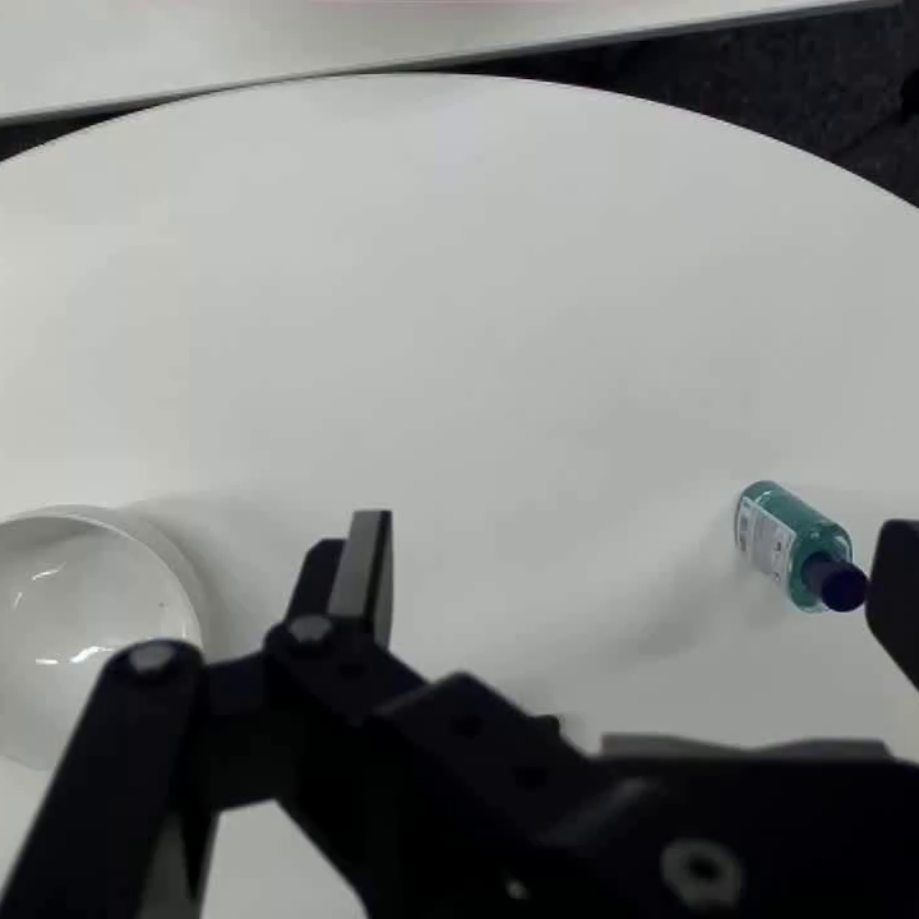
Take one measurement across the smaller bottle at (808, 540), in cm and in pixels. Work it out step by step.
True span ≈ 4.3 cm
Edges: (772, 579), (829, 519)
Span in the image = √((829 − 772)² + (579 − 519)²) = 83 px
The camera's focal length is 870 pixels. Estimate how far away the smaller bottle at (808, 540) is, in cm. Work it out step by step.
Depth = focal length × true span / span in the image = 870 × 4.3 / 83 = 45.1 cm
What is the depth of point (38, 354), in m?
0.51
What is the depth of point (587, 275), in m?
0.50
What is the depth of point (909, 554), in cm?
15.2
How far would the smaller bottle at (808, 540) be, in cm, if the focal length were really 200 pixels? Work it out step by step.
Depth = focal length × true span / span in the image = 200 × 4.3 / 83 = 10.4 cm
